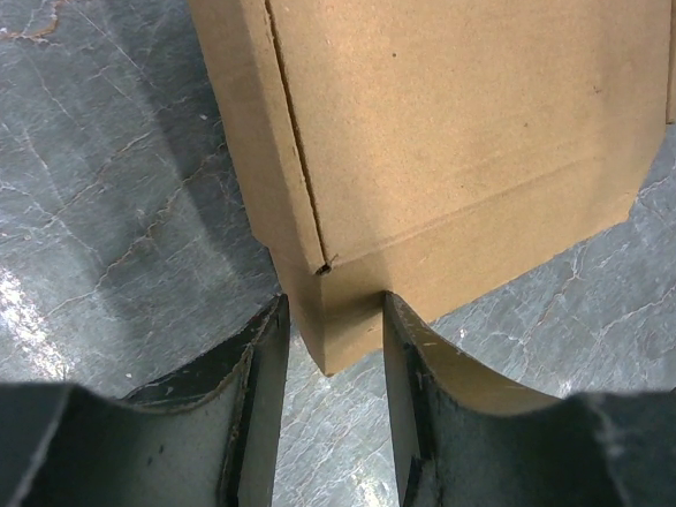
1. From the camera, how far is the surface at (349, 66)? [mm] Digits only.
115
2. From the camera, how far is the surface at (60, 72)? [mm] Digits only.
138
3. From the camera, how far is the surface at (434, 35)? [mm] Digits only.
125
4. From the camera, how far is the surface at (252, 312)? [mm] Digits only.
170
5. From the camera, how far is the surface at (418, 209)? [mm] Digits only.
138
